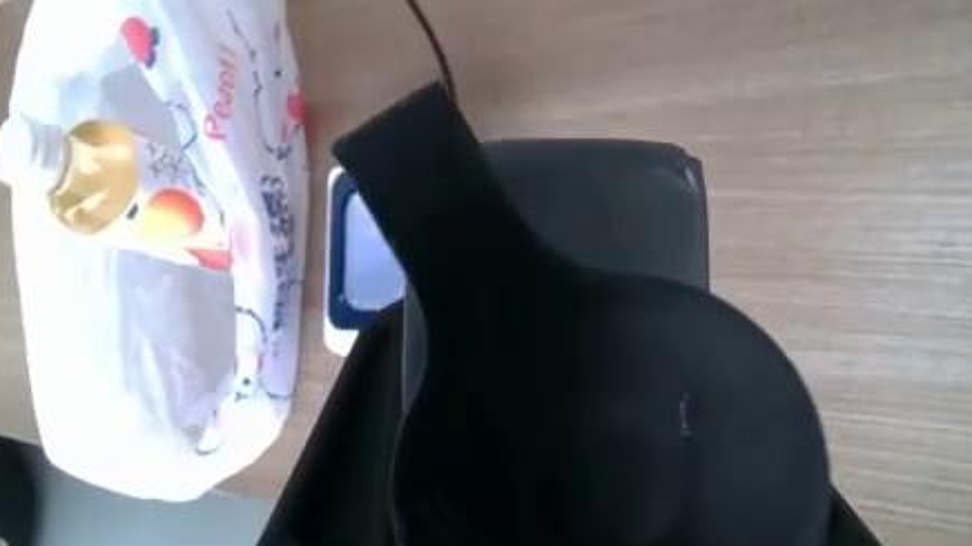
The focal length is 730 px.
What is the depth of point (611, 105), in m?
0.403
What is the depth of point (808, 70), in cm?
35.0
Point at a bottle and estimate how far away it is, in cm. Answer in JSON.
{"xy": [121, 186], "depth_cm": 41.3}
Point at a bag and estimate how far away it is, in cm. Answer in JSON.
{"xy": [157, 50], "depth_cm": 43.8}
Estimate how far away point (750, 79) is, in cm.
36.4
